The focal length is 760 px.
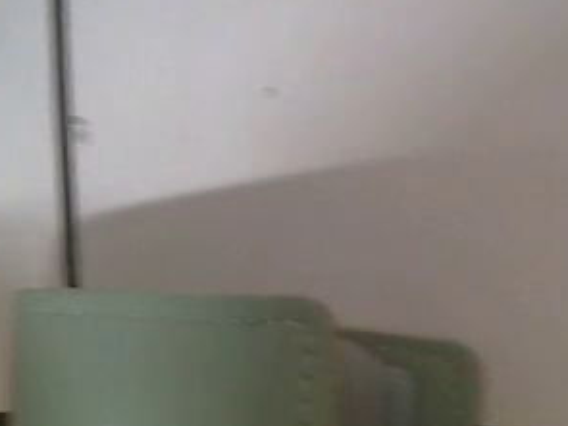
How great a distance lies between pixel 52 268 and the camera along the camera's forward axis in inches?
5.93

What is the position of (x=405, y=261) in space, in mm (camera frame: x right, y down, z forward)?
(19, 8, 118)

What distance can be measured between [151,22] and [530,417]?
3.72 inches

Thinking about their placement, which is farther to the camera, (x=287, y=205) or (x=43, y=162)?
(x=43, y=162)

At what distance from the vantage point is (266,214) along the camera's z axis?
0.130m

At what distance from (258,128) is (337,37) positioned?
2.0 centimetres

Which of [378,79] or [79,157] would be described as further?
[79,157]

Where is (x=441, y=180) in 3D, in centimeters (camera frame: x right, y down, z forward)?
(2.4, -0.5, 11.6)

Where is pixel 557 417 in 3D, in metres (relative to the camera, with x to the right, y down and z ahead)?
(0.040, 0.030, 0.106)

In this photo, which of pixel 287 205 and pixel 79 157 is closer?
pixel 287 205

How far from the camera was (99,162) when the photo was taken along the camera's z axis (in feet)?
0.481

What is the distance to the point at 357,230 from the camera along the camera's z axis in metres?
0.122

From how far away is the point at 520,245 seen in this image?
0.360 feet

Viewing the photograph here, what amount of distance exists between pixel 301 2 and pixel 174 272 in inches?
2.02

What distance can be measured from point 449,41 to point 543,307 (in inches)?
1.68

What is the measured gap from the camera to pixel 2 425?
15.6cm

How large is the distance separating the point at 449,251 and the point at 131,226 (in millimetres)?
60

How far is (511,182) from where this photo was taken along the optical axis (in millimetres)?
111

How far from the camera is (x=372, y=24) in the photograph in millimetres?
123

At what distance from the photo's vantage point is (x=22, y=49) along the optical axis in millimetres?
157

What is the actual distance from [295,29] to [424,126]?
0.028 m
